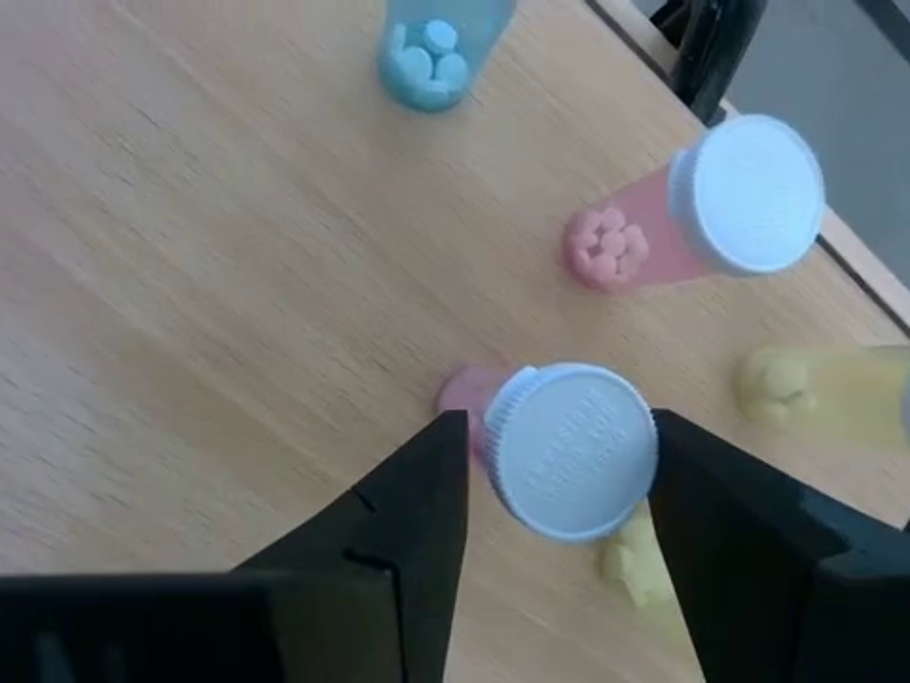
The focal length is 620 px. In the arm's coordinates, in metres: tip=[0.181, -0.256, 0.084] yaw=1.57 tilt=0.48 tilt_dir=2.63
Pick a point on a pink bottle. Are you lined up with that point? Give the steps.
Pink bottle: pixel (562, 450)
Where the gripper would land: (571, 441)
Offset right in the picture ≈ -0.008 m
Offset up in the picture ≈ 0.001 m
Picture right, in the arm's axes = (cos(yaw), sin(yaw)) = (cos(1.57), sin(1.57)) = (0.001, 1.000)
Picture up, in the arm's axes = (-sin(yaw), cos(yaw)) = (-1.000, 0.001)
Move = offset right × picture right + offset up × picture up = -0.008 × (0.001, 1.000) + 0.001 × (-1.000, 0.001) = (-0.001, -0.008) m
Goal = tip + move = (0.181, -0.256) + (-0.001, -0.008) = (0.180, -0.264) m
Length of the move = √((-0.001)² + (-0.008)²) = 0.008 m
Lined up (within 0.02 m)? 0.008 < 0.02, so yes
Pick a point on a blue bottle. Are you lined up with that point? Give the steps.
Blue bottle: pixel (431, 46)
Where the gripper would land: (571, 441)
Offset right in the picture ≈ -0.022 m
Offset up in the picture ≈ 0.086 m
Picture right, in the arm's axes = (cos(yaw), sin(yaw)) = (cos(1.57), sin(1.57)) = (0.001, 1.000)
Picture up, in the arm's axes = (-sin(yaw), cos(yaw)) = (-1.000, 0.001)
Move = offset right × picture right + offset up × picture up = -0.022 × (0.001, 1.000) + 0.086 × (-1.000, 0.001) = (-0.086, -0.022) m
Goal = tip + move = (0.181, -0.256) + (-0.086, -0.022) = (0.095, -0.278) m
Length of the move = √((-0.086)² + (-0.022)²) = 0.089 m
Lined up (within 0.02 m)? 0.089 ≥ 0.02, so no
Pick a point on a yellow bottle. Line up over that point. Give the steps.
Yellow bottle: pixel (895, 403)
Where the gripper would land: (571, 441)
Offset right in the picture ≈ 0.066 m
Offset up in the picture ≈ 0.006 m
Picture right, in the arm's axes = (cos(yaw), sin(yaw)) = (cos(1.57), sin(1.57)) = (0.001, 1.000)
Picture up, in the arm's axes = (-sin(yaw), cos(yaw)) = (-1.000, 0.001)
Move = offset right × picture right + offset up × picture up = 0.066 × (0.001, 1.000) + 0.006 × (-1.000, 0.001) = (-0.006, 0.066) m
Goal = tip + move = (0.181, -0.256) + (-0.006, 0.066) = (0.175, -0.190) m
Length of the move = √((-0.006)² + 0.066²) = 0.066 m
Lined up before moving (within 0.02 m)? 0.066 ≥ 0.02, so no
